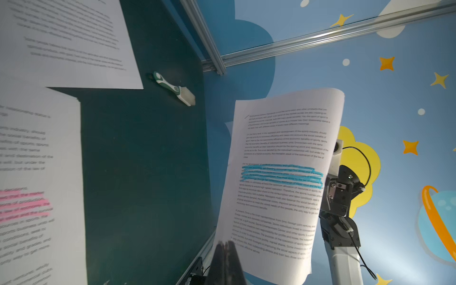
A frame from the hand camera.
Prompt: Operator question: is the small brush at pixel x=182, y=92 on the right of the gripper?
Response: no

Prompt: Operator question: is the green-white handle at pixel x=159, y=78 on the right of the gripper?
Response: no

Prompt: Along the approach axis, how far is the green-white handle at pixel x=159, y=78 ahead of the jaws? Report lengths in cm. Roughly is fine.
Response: 35 centimeters

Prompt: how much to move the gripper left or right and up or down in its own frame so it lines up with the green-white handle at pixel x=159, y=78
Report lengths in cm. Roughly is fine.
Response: 16 centimeters to the left; 7 centimeters up

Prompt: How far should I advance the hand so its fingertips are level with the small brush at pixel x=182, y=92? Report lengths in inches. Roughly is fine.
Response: 17 inches

